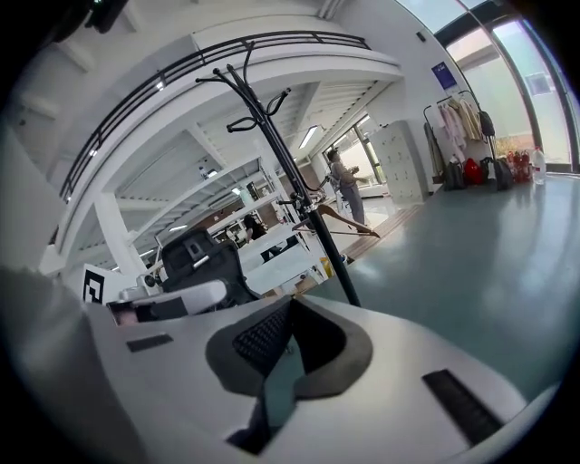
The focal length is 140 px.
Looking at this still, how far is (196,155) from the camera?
7.101 feet

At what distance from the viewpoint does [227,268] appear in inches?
32.59

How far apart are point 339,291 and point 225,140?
3.204 meters

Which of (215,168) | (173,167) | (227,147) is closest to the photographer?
(173,167)

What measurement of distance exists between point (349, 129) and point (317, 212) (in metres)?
4.961

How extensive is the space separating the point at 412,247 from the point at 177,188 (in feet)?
15.634

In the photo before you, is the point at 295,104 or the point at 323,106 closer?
the point at 295,104

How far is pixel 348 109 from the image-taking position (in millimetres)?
3101

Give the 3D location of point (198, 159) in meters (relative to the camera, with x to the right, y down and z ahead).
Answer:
(-1.904, -1.464, 2.371)

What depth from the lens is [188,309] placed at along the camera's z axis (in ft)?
0.372

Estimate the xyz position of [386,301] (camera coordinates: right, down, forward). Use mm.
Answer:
(787, 584, 912)

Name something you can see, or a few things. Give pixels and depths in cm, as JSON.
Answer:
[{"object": "rack", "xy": [308, 213], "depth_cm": 52.7}]

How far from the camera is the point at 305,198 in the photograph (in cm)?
51.2

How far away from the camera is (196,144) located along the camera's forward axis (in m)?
1.865

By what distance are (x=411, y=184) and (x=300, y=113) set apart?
2.948 m

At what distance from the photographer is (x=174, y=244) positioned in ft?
1.915

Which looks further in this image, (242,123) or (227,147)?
(227,147)

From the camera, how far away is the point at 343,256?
75.38 inches
